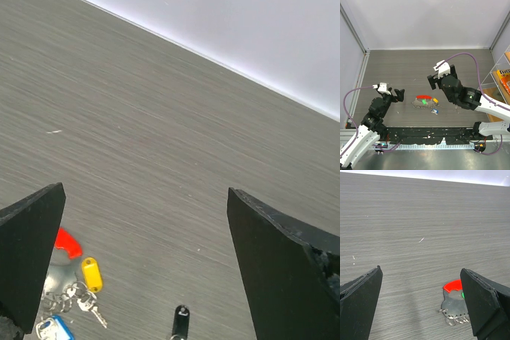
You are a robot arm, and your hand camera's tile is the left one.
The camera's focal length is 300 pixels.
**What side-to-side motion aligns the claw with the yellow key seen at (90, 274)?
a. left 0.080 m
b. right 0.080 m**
a

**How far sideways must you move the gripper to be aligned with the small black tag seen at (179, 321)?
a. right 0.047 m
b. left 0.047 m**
a

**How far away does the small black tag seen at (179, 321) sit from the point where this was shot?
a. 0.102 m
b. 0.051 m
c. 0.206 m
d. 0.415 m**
d

